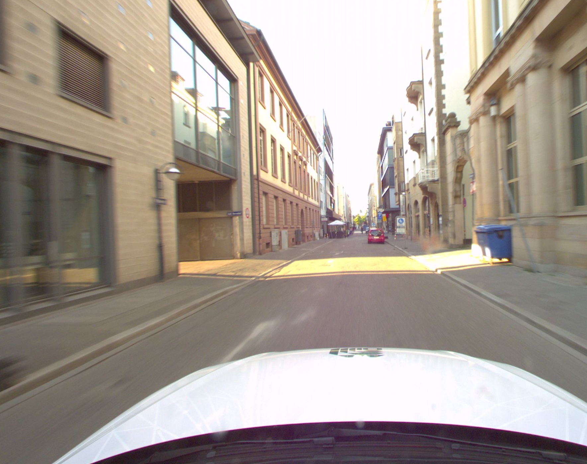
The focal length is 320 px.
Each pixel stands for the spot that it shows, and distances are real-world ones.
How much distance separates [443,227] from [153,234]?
15512mm

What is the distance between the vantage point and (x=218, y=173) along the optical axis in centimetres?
1581

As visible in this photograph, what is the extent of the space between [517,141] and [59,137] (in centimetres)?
1182

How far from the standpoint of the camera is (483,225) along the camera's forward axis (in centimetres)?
1043

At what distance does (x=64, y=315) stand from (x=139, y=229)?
3391 mm

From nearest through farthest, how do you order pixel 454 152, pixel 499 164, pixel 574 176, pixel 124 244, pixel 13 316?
pixel 13 316
pixel 574 176
pixel 124 244
pixel 499 164
pixel 454 152

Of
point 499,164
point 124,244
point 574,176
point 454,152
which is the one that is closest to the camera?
point 574,176

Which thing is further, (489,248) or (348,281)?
(489,248)

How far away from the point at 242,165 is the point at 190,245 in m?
5.06

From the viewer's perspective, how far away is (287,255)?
20.3 m

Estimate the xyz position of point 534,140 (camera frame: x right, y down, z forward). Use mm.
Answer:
(6769, -2539, 7964)

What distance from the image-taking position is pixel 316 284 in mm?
9221

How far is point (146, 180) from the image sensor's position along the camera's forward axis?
10492 millimetres

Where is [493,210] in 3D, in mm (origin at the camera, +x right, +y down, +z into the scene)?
(7788, -824, 11362)

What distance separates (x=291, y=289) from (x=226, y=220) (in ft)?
33.6

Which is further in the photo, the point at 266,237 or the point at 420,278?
the point at 266,237

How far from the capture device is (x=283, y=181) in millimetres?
27043

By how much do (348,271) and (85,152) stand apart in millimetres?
8022

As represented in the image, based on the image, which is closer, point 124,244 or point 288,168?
point 124,244

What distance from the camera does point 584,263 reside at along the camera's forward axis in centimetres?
657

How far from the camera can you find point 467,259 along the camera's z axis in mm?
12096

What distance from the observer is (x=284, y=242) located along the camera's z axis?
25.7 meters

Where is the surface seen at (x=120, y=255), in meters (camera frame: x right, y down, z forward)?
(-4.34, 0.59, 9.38)
